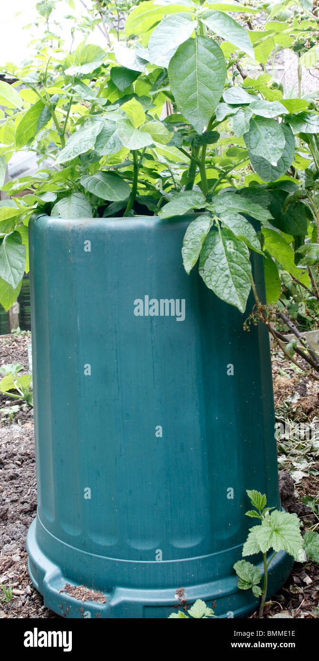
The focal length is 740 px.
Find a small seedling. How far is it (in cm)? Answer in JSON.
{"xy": [195, 611], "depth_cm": 122.5}
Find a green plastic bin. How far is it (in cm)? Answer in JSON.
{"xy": [143, 424], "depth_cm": 126.0}
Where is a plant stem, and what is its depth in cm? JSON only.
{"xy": [264, 586], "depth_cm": 131.4}
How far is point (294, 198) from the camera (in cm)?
132.6
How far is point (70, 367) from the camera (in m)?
1.303
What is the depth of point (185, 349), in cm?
125.2
